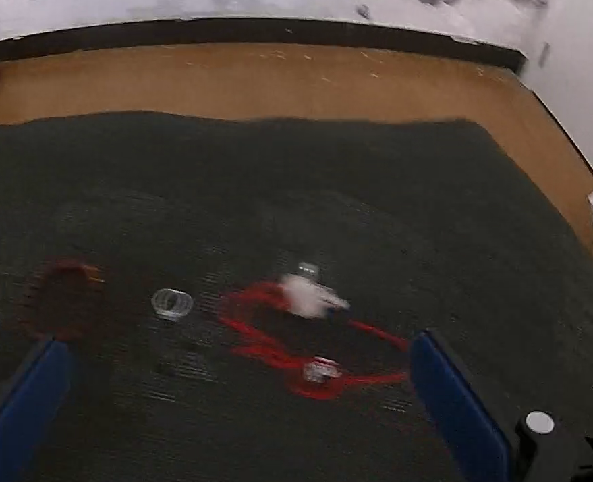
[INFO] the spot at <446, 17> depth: 1.40 m
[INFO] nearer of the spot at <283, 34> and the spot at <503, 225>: the spot at <503, 225>
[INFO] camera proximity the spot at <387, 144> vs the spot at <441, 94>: the spot at <387, 144>
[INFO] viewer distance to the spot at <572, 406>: 0.24 m
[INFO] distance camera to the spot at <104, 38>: 1.32 m
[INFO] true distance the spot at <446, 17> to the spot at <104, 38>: 1.35 m
